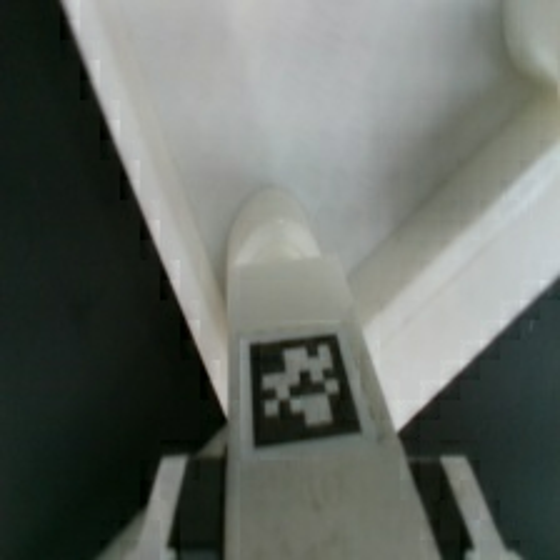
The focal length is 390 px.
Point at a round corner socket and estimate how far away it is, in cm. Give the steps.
Pixel: (271, 226)
Opposite edges: (232, 233), (306, 220)
Span in the image = √((306 − 232)² + (233 − 220)²) = 75 px
True span ≈ 2.6 cm
Distance = focal length × true span ÷ span in the image = 390 × 2.6 ÷ 75 = 13.5 cm
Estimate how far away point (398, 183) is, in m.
0.15
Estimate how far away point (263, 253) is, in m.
0.13
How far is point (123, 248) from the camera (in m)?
0.14
